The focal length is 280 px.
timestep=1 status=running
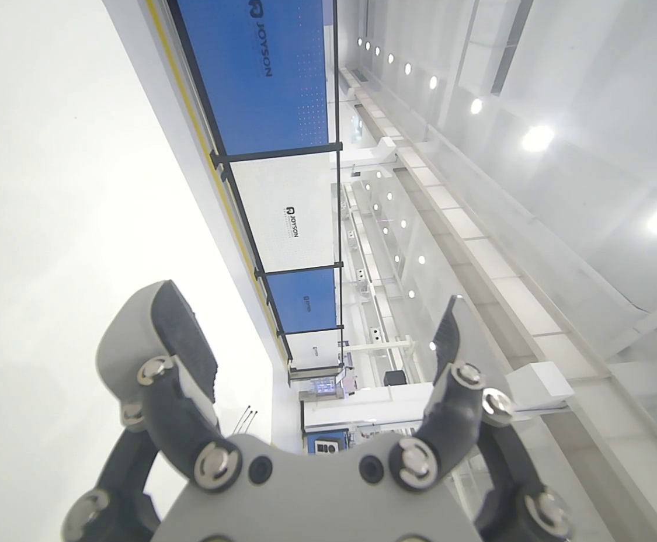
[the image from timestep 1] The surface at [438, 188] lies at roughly 434cm from the camera.
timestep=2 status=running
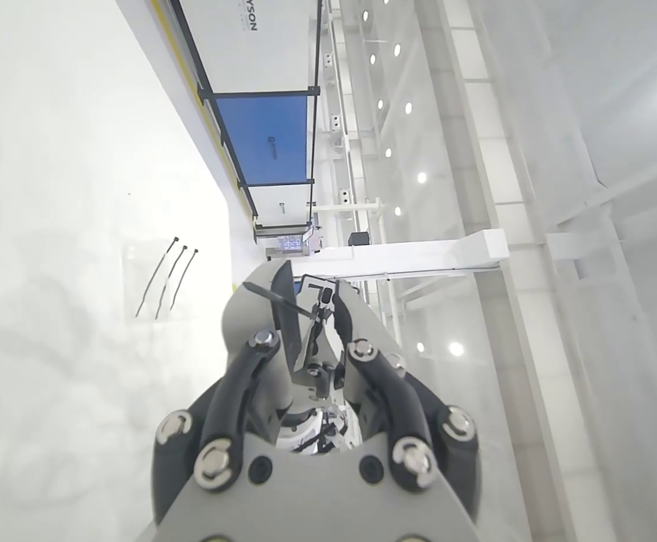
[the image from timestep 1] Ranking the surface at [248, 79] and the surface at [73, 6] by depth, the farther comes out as the surface at [248, 79].
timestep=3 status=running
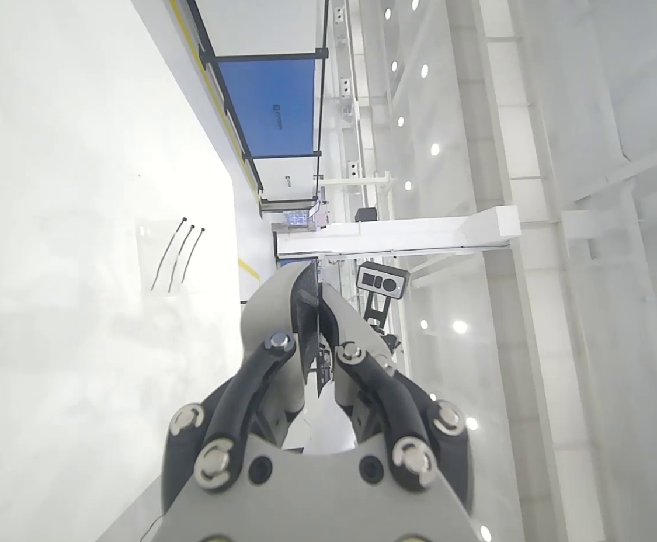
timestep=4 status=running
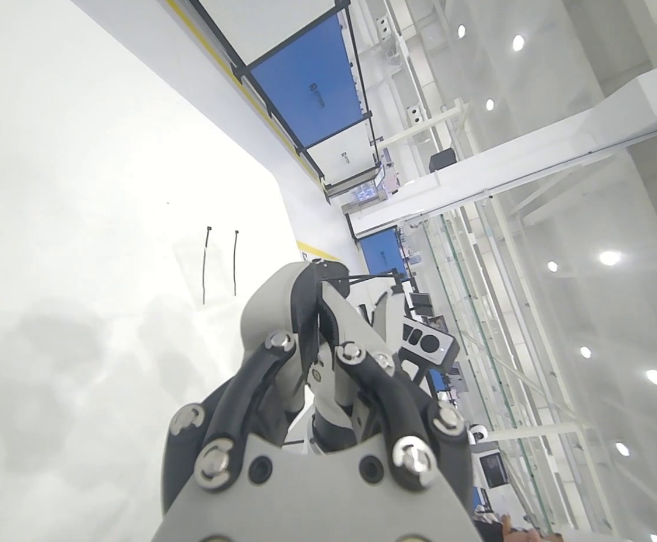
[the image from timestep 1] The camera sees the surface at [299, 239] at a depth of 224cm.
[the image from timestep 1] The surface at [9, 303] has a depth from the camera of 16cm.
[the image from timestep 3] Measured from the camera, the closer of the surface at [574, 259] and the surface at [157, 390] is the surface at [157, 390].
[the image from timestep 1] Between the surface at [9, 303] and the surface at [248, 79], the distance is 185cm.
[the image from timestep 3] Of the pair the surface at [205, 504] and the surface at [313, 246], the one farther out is the surface at [313, 246].
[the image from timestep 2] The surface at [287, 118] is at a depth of 205cm.
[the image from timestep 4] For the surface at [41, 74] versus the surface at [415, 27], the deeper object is the surface at [415, 27].
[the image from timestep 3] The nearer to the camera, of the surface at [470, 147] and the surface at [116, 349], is the surface at [116, 349].
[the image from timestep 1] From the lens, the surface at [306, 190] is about 192cm away.
